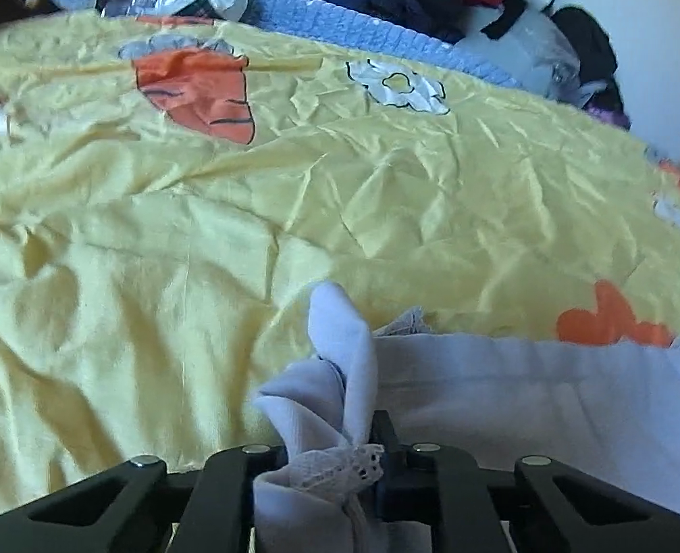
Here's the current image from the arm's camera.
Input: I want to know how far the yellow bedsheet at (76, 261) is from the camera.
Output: I'd estimate 17.5 cm.
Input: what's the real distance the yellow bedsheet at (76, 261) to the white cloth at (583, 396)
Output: My estimate is 21.4 cm.
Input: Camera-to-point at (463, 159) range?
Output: Maybe 34.3 cm.
